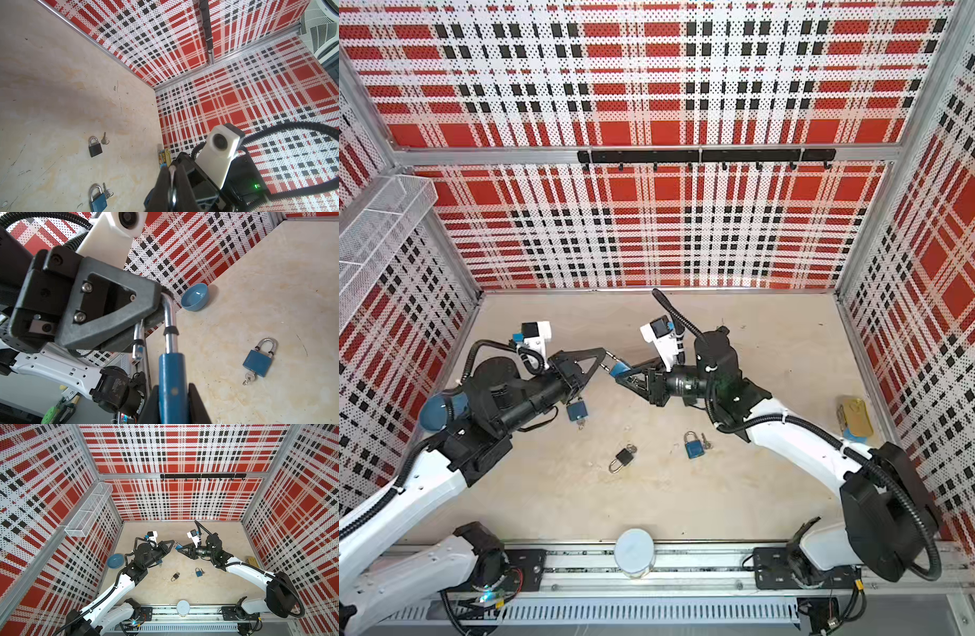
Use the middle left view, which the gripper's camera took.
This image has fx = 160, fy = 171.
[request] Report the depth value at the spot at column 58, row 285.
(A) 22.4cm
(B) 12.0cm
[reply] (B) 12.0cm
[request] Say the depth of the key near column 248, row 378.
(A) 60.3cm
(B) 33.9cm
[reply] (B) 33.9cm
[request] The spot at column 65, row 325 and the spot at column 216, row 236: which of them is farther from the lens?
(A) the spot at column 216, row 236
(B) the spot at column 65, row 325
[reply] (A) the spot at column 216, row 236
[request] Could you check which is nearer to the camera, the spot at column 194, row 414 or the spot at column 290, row 305?
(A) the spot at column 290, row 305
(B) the spot at column 194, row 414
[reply] (B) the spot at column 194, row 414
[request] Work out how far the spot at column 311, row 239 is from the camera's viewpoint.
(A) 83.6cm
(B) 44.4cm
(C) 296.5cm
(D) 157.4cm
[reply] (B) 44.4cm
